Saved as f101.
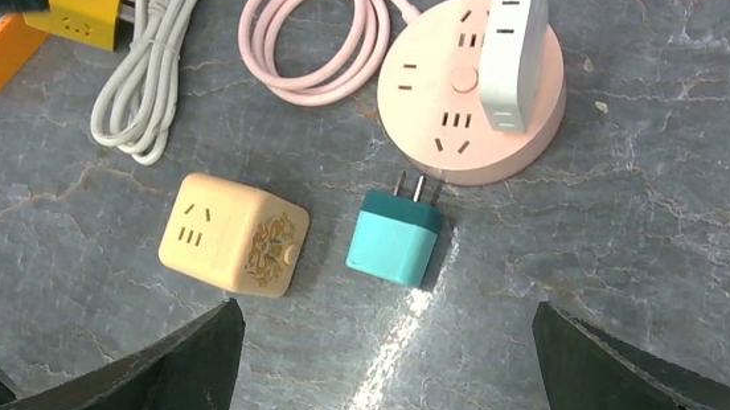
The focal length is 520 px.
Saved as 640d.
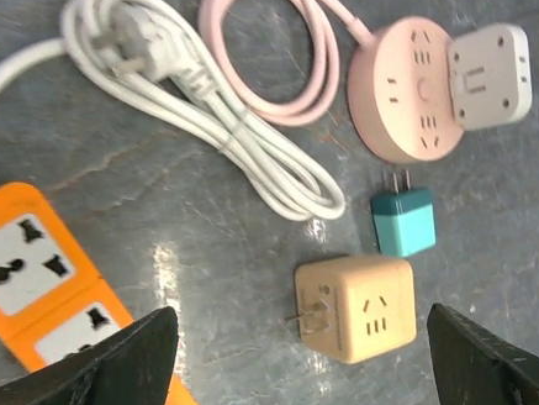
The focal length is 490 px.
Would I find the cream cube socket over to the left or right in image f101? left
